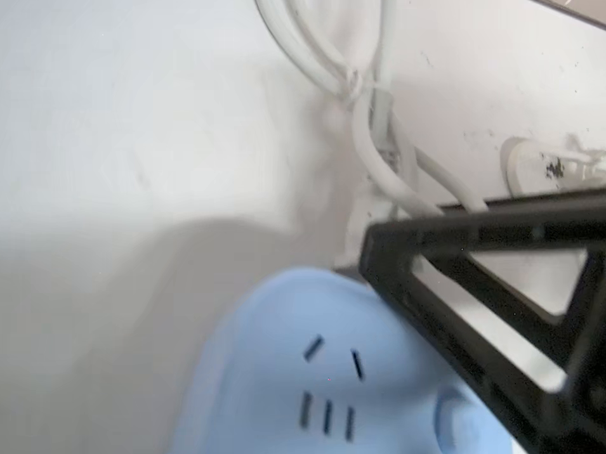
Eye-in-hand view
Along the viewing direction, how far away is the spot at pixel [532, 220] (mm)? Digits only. 91
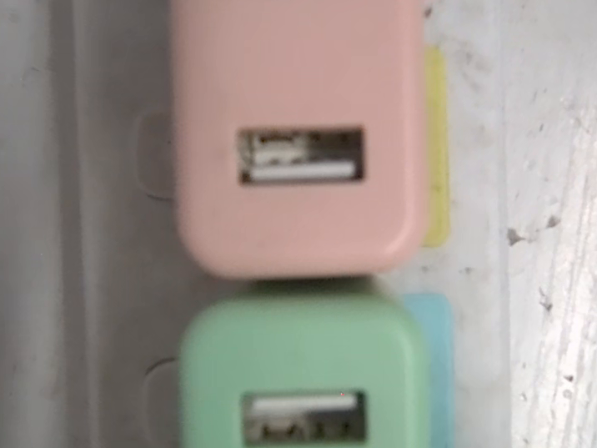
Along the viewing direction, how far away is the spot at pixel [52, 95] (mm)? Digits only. 135
